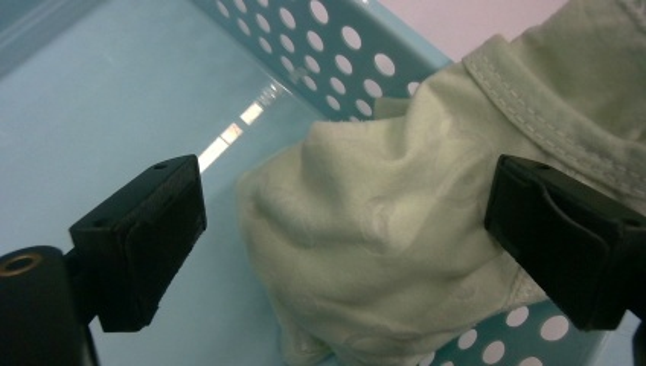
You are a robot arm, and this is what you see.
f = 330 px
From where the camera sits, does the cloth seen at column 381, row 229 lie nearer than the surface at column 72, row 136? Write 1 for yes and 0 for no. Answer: 1
